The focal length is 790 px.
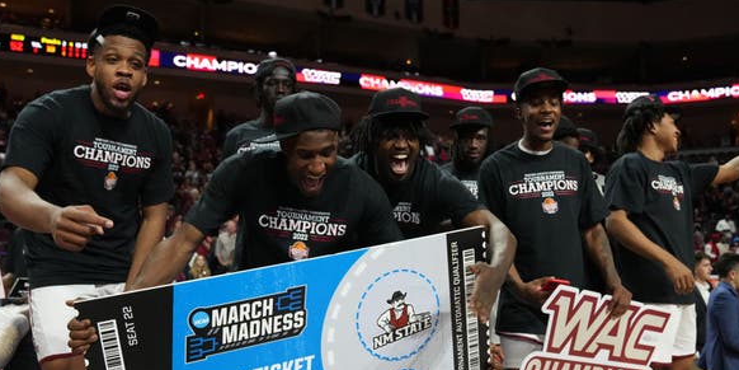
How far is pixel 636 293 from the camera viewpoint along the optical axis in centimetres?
458

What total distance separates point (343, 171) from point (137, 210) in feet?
3.22

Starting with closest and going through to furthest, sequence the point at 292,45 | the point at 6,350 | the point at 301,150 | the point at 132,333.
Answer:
1. the point at 132,333
2. the point at 301,150
3. the point at 6,350
4. the point at 292,45

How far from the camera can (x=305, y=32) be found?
30.0 metres

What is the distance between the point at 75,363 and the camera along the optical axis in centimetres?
309

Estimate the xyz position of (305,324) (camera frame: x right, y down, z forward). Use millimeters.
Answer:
(-199, 434, 2452)

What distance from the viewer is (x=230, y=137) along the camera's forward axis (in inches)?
196

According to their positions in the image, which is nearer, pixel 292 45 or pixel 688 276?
pixel 688 276

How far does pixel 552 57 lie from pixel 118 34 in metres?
32.8

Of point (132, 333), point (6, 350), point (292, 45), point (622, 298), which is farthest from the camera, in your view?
point (292, 45)

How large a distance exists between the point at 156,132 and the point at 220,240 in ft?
22.3

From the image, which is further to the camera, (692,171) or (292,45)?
(292,45)

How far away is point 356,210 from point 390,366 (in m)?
0.70

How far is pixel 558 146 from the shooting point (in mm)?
4094

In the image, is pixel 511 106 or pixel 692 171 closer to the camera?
pixel 692 171

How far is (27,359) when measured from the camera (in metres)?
4.46

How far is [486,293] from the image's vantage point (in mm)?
2742

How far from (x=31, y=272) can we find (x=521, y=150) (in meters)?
2.39

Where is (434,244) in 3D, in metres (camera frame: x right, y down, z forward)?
(0.22, 0.20, 2.66)

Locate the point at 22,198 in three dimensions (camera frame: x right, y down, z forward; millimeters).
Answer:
(-1193, 48, 2721)

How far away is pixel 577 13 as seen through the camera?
3361 centimetres

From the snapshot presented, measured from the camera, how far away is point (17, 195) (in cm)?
276

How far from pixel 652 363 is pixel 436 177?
57.1 inches
